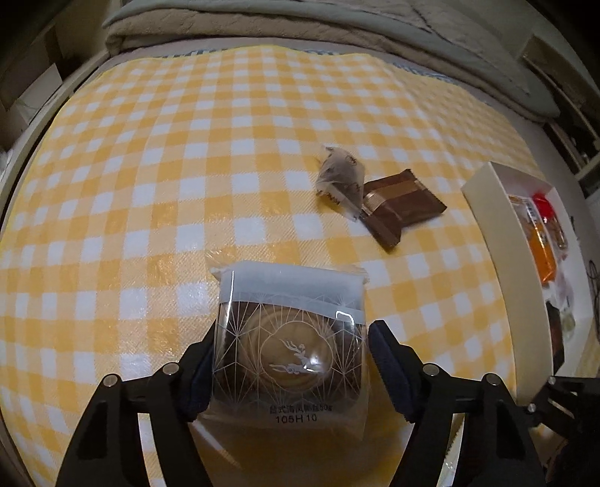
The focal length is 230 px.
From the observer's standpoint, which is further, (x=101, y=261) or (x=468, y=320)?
(x=468, y=320)

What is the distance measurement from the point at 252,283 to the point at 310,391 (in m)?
0.057

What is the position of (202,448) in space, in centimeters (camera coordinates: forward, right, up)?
(9.8, -5.9, -10.9)

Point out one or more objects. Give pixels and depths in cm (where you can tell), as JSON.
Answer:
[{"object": "clear-wrapped round pastry", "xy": [293, 345]}, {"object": "small translucent snack bag", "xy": [339, 180]}, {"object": "bench", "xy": [158, 157], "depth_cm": 16.8}, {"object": "brown foil packet", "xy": [402, 208]}]

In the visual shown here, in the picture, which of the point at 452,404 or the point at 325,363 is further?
the point at 325,363

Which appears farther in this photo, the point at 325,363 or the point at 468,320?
the point at 468,320

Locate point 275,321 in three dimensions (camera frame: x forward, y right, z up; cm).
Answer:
(10.2, -1.2, -2.6)

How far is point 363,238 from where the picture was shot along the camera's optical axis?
176mm

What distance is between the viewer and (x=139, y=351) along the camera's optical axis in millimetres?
112

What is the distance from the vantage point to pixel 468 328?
0.168 meters

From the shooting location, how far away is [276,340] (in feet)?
0.323

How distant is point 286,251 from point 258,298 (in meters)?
0.060

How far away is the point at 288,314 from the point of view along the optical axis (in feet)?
0.343

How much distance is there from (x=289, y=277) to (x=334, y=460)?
0.124m

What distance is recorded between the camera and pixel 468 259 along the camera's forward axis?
195mm

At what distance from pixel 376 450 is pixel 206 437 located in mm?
112

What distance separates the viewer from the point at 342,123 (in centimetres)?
23.2

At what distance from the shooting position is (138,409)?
2.27 inches
